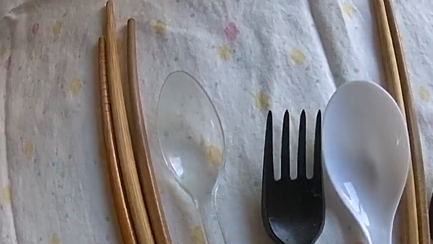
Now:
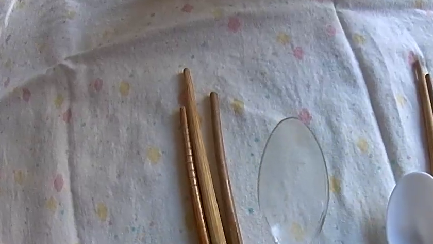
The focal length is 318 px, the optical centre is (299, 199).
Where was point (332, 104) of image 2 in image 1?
[263, 16]
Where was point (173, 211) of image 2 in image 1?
[89, 141]
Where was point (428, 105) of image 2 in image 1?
[383, 16]
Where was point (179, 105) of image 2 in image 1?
[100, 35]
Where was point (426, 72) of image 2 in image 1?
out of view
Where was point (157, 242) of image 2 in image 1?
[73, 175]
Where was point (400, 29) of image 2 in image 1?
out of view
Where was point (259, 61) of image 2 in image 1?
out of view
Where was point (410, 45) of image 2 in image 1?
out of view
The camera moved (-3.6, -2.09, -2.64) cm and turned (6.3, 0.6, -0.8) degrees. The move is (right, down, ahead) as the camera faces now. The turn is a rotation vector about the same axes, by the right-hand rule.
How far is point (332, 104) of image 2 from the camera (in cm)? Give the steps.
In image 1: (263, 16)
Lens distortion: too large to triangulate
Depth ~ 17.1 cm
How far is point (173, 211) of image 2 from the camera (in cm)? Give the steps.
In image 1: (89, 141)
Lens distortion: too large to triangulate
Depth ~ 15.0 cm
